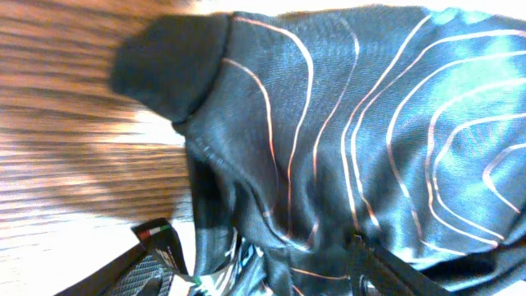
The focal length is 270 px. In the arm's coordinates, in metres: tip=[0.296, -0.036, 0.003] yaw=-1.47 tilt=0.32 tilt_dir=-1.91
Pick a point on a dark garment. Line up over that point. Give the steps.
Dark garment: pixel (349, 122)
Where the gripper would land: (261, 243)
Error right in the picture ≈ 0.029 m
Error up in the picture ≈ 0.042 m
Picture right, in the arm's axes = (cos(yaw), sin(yaw)) = (cos(-1.47), sin(-1.47)) = (0.101, -0.995)
Picture up, in the arm's axes = (-sin(yaw), cos(yaw)) = (0.995, 0.101)
Move = error right * picture right + error up * picture up = 0.029 * (0.101, -0.995) + 0.042 * (0.995, 0.101) = (0.045, -0.025) m
New position = tip + move = (0.296, -0.036) + (0.045, -0.025) = (0.341, -0.061) m
Length of the move = sqrt(0.045^2 + (-0.025)^2) = 0.051 m
Lined up before the move (within 0.02 m)? 0.051 >= 0.02, so no
